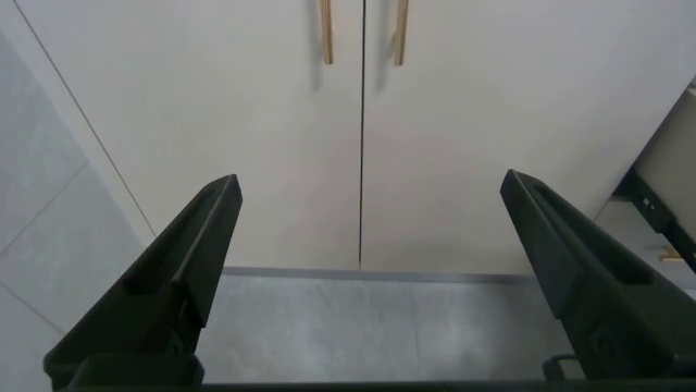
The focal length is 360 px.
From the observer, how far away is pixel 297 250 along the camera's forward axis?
674 mm

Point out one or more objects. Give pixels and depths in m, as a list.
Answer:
- double cabinet doors [359, 130]: 0.484 m

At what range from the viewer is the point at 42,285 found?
48.8 cm

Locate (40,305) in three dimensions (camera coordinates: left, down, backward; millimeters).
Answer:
(416, 145, -485)

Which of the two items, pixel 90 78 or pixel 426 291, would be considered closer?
pixel 90 78

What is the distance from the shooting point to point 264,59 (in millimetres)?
419

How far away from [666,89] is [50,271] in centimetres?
85.3

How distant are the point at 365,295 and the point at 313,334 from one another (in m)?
0.140

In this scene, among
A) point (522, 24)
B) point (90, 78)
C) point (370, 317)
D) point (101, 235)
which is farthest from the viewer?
point (370, 317)

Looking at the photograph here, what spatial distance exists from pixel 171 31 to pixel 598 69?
50.1cm

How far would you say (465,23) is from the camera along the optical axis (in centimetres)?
38.4

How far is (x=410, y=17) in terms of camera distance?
1.256ft

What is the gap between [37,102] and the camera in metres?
0.468

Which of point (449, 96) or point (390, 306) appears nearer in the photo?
point (449, 96)

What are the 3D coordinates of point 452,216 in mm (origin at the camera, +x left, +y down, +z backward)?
(-185, 27, -599)

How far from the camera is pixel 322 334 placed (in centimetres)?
73.3

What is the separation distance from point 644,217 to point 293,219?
553 mm

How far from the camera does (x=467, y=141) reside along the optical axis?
0.492 meters
